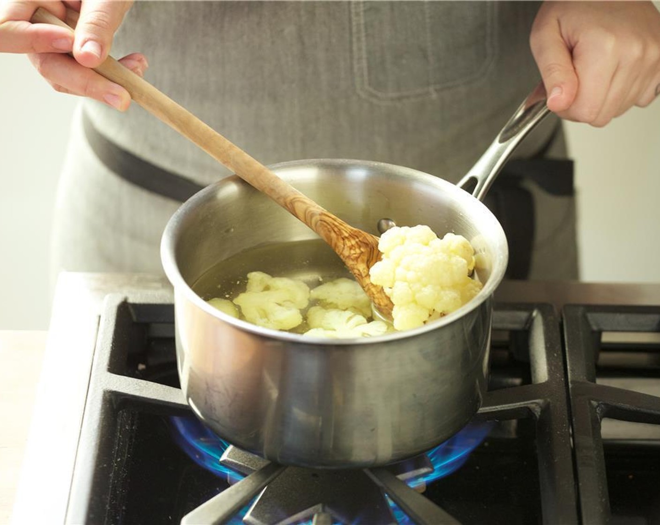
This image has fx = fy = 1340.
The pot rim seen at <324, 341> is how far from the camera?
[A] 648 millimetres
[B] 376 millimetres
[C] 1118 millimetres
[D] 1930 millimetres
[A]
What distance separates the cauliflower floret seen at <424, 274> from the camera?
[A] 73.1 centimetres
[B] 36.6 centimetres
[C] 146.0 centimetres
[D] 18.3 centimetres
[A]
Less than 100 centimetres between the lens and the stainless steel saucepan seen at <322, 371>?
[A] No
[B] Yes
[B]
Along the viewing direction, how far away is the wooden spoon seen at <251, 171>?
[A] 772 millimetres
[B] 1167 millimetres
[A]
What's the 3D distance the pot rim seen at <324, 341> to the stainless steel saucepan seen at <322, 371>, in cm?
2.0 centimetres.
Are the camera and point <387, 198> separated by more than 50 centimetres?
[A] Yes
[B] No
[A]
